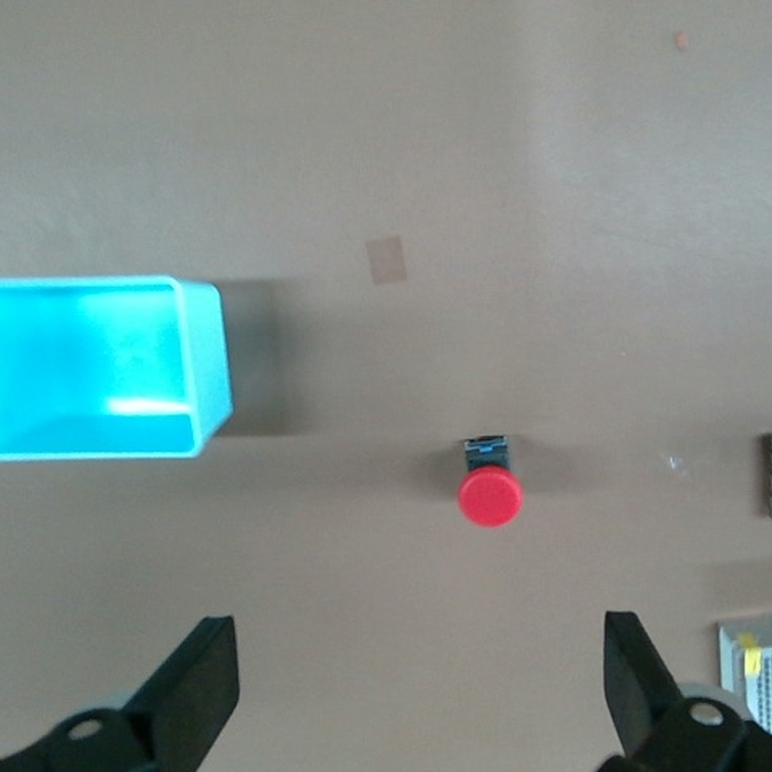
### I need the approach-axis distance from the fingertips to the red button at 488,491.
Counting only the direction the gripper points, the red button at 488,491 is ahead of the jaw tips by 20.9 centimeters.

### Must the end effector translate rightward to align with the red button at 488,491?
yes

